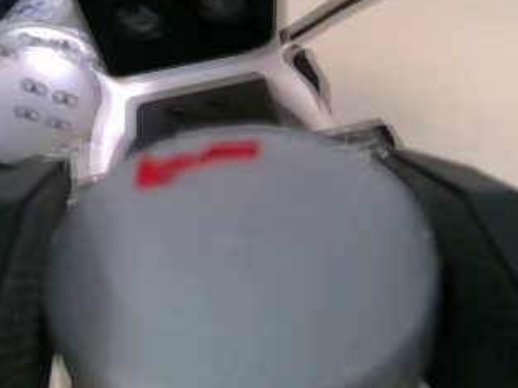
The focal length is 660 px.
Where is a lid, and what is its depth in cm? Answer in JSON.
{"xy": [242, 277], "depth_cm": 7.5}
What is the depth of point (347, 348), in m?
0.069
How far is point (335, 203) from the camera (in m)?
0.081
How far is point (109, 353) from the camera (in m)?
0.071
